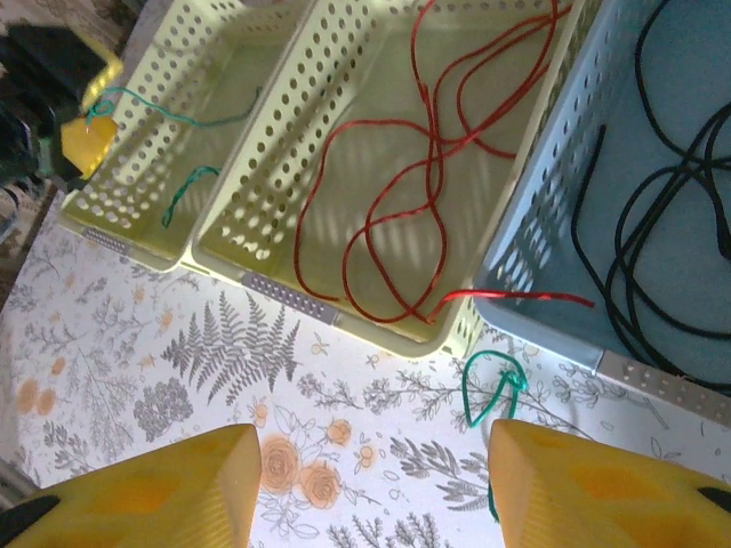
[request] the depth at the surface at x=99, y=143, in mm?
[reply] It's roughly 373 mm from the lens.
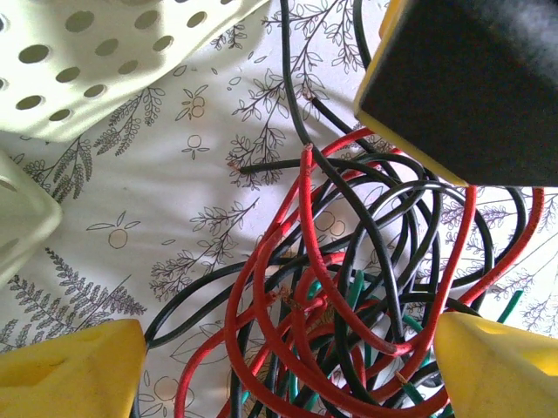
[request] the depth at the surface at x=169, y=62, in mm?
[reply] It's roughly 136 mm from the lens.
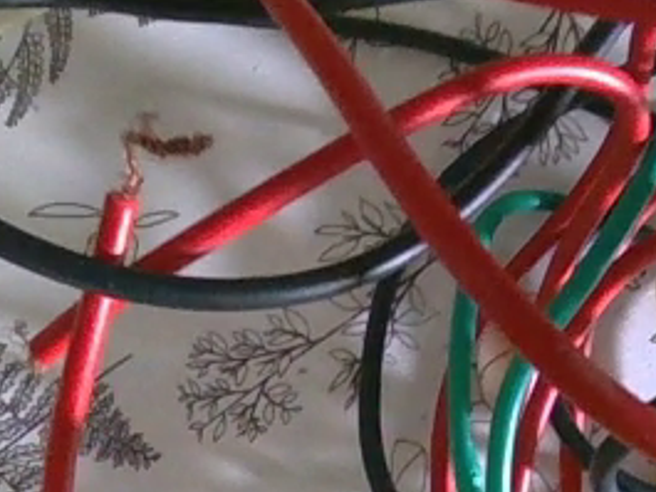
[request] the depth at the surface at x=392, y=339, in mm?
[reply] It's roughly 146 mm from the lens.
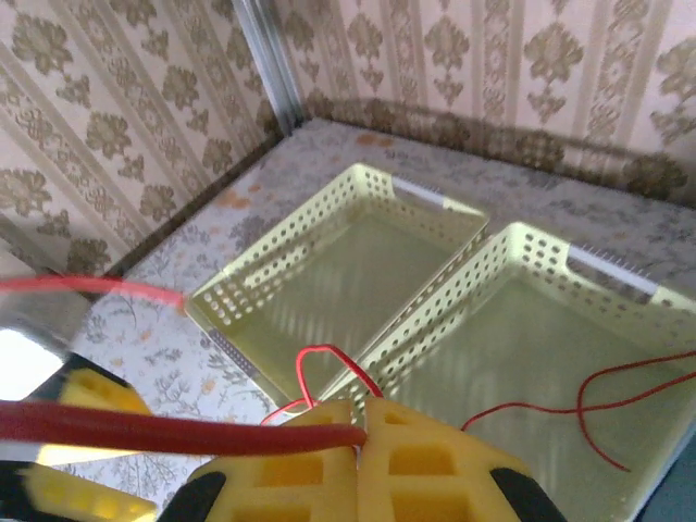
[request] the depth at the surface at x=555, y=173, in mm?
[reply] It's roughly 601 mm from the lens.
